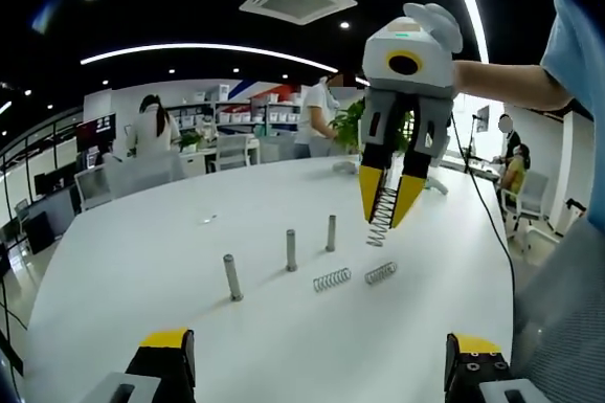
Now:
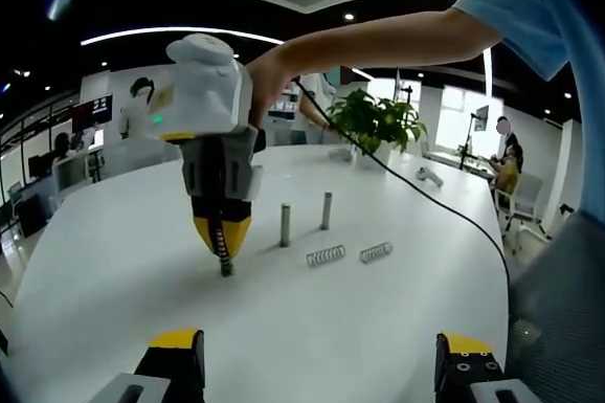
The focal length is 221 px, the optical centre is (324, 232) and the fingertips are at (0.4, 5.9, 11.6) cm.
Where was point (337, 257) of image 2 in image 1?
[343, 280]
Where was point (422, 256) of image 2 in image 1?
[427, 274]
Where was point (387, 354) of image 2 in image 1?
[393, 372]
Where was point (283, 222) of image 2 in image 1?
[288, 247]
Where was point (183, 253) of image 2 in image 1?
[194, 277]
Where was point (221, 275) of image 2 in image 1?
[230, 300]
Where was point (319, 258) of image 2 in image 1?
[325, 282]
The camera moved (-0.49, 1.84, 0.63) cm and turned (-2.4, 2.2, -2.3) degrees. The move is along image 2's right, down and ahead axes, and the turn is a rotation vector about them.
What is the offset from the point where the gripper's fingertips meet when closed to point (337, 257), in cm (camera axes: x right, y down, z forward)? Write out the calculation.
Match in image 1: (343, 280)
Lens distortion: small
Without the rotation = (343, 280) rotated by (2.4, -2.2, 2.3) degrees = (333, 271)
Shift in y = 271 - 257 = 14 px
Pixels from centre = 271 - 232 = 39 px
Depth = (focal length * move down - pixels from centre * move ahead) / shift = (221 * 1.84 - 39 * 0.63) / 14 = (406.64 - 24.57) / 14 = 382.07 / 14 = 27.3 cm
Right of the camera = (x - centre x) * depth / focal length = (337 - 324) * 27.3 / 221 = 1.6 cm
Down from the camera = (y - centre y) * depth / focal length = (257 - 232) * 27.3 / 221 = 3.1 cm
Offset = (right, down, depth) - fingertips = (1.6, 3.1, 27.3) - (0.4, 5.9, 11.6) = (1.2, -2.8, 15.7) cm
Between the fingers? no
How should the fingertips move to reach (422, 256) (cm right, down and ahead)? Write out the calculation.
Match in image 1: (427, 274)
Lens distortion: too large to triangulate
Depth: about 30.5 cm
Right of the camera: about 14.6 cm
Down from the camera: about 3.6 cm
Offset = (right, down, depth) - fingertips = (14.6, 3.6, 30.5) - (0.4, 5.9, 11.6) = (14.2, -2.3, 18.9) cm
Between the fingers? no
